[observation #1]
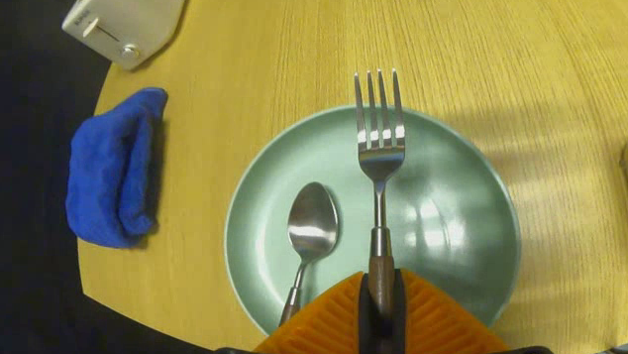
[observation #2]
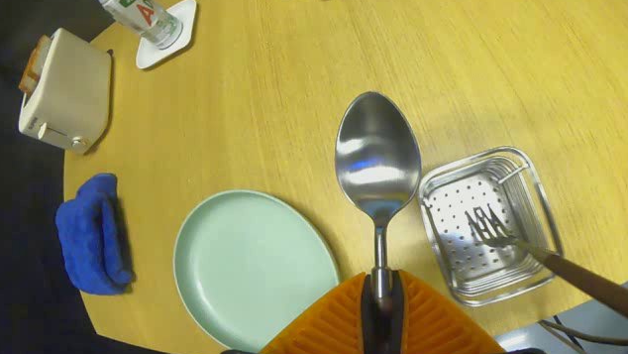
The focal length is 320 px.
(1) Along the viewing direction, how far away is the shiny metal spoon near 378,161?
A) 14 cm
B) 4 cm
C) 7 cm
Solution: A
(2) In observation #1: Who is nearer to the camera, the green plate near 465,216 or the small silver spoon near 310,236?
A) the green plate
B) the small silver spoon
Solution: A
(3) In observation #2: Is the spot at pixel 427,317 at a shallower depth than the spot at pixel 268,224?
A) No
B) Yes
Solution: B
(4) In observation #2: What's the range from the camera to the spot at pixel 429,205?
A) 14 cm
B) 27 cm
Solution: B
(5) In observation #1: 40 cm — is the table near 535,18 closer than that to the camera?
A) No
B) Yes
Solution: B
